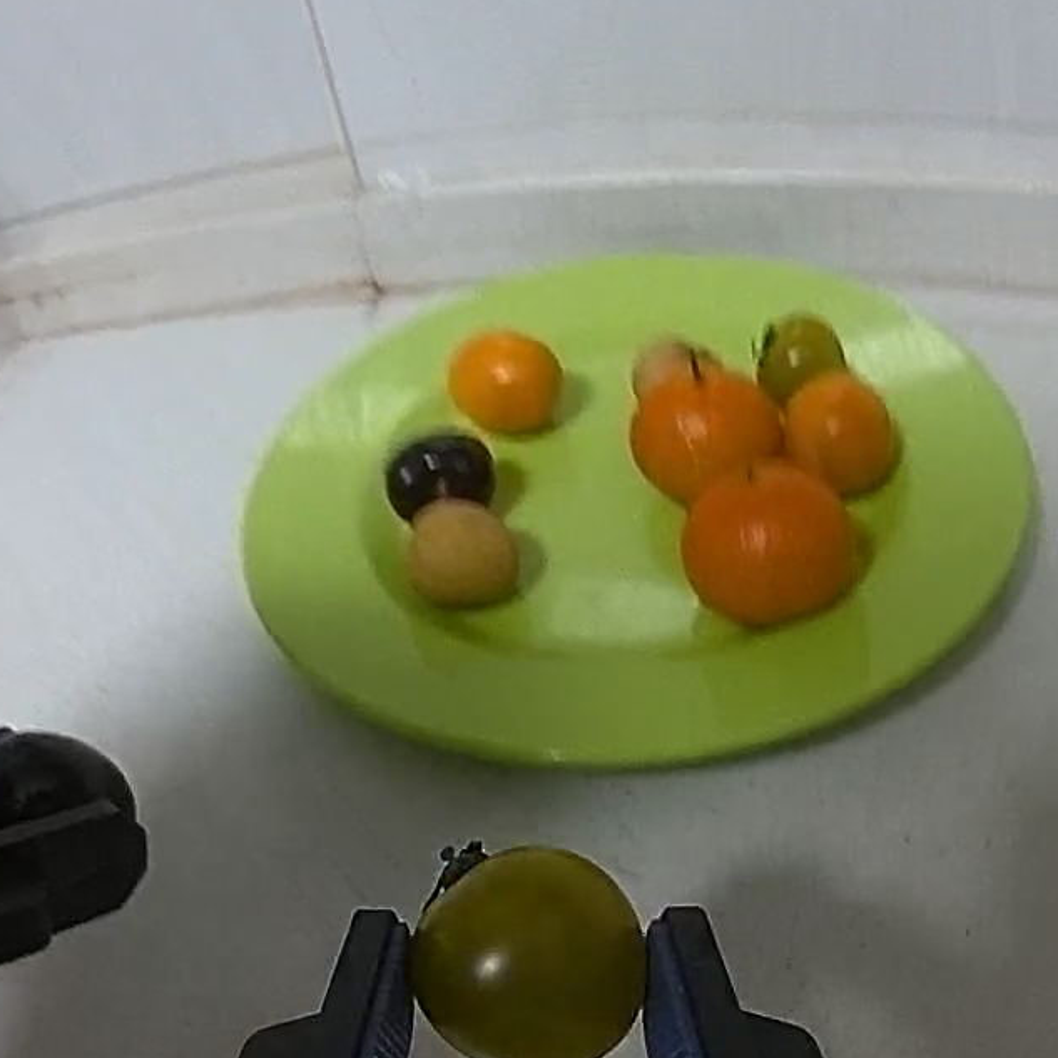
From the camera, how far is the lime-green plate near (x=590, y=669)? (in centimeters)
23.6 centimeters

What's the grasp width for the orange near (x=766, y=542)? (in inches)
1.5 inches

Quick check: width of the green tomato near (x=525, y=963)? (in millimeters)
27 millimeters

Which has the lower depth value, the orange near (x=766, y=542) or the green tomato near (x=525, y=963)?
the green tomato

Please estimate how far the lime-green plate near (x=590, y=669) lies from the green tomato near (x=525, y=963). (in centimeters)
13.1 centimeters

